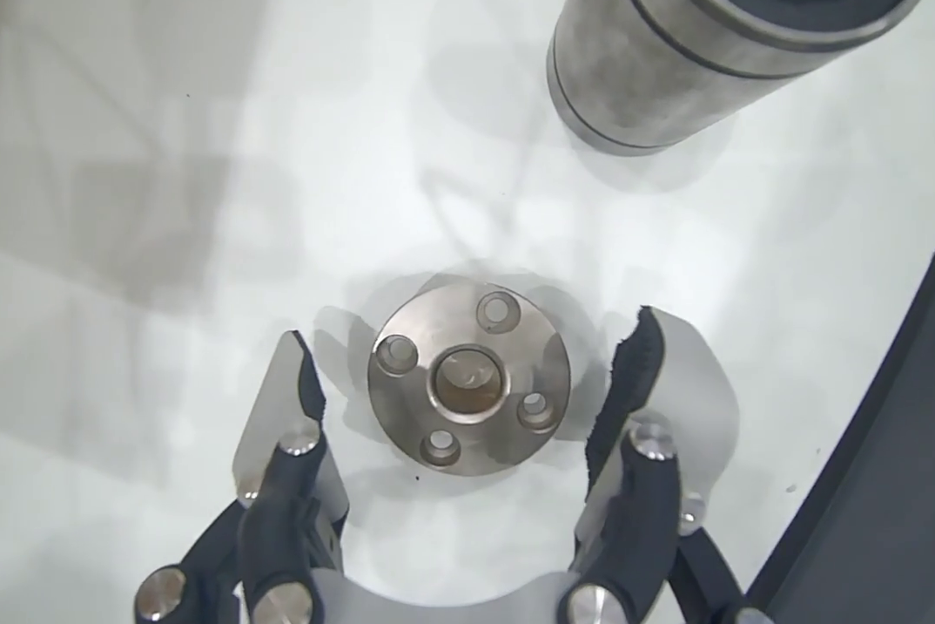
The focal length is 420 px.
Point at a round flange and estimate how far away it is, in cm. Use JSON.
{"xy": [467, 385], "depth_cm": 11.3}
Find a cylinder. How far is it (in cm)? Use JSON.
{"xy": [683, 25], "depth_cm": 6.1}
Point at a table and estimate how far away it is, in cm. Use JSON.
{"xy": [131, 147], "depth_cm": 12.7}
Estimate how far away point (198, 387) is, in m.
0.141
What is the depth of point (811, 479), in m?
0.138
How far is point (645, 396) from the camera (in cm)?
8.8
